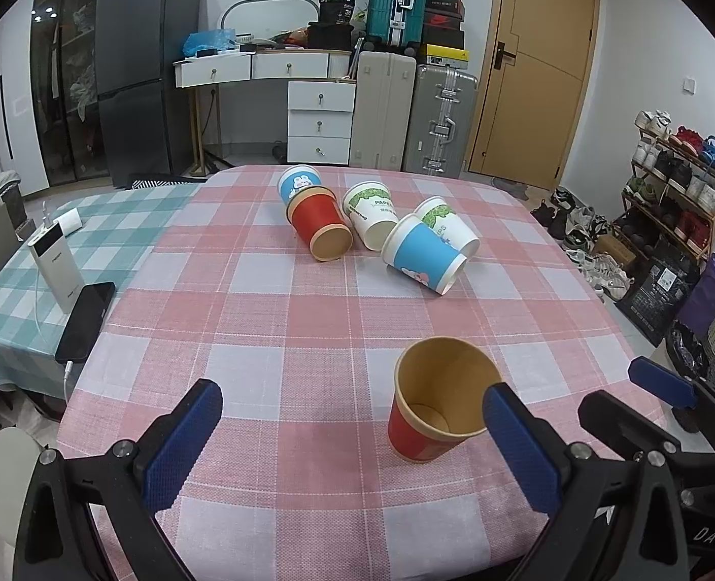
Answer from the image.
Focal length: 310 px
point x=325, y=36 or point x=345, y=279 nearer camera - point x=345, y=279
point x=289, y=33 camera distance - 147 cm
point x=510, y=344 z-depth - 34 cm
